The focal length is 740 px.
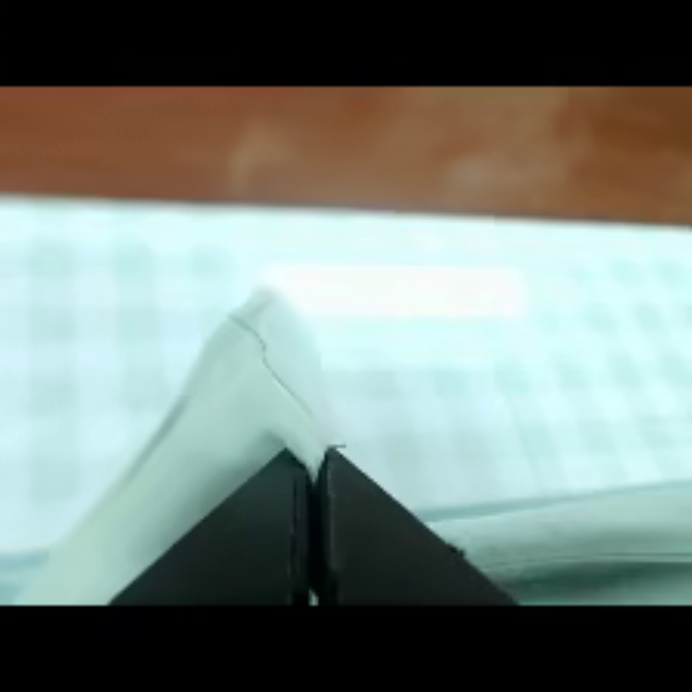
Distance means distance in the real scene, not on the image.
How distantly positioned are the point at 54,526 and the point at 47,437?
7.9 centimetres

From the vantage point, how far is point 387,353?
2.523ft

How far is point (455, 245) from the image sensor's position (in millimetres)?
886

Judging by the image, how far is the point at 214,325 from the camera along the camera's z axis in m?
0.725

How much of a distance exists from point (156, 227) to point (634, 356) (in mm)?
566

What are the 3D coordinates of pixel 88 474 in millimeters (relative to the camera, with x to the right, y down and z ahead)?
(-191, 95, 605)

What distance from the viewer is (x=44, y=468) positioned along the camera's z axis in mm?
597

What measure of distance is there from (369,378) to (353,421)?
0.056 meters

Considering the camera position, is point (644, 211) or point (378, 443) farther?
point (644, 211)

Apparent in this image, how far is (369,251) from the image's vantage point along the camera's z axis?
839mm

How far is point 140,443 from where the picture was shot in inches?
25.01

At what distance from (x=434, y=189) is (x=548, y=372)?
26.5 cm

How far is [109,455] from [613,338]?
1.946ft

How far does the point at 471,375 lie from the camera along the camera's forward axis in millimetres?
783

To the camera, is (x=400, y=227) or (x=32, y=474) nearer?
(x=32, y=474)

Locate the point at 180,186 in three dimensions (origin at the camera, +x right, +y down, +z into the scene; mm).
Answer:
(-152, -184, 798)

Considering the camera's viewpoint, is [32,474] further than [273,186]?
No

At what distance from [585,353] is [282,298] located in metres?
0.361

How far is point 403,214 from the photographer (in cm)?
89.1

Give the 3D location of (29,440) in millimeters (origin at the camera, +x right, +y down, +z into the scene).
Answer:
(-240, 67, 608)

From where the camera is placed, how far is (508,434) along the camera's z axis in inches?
29.84
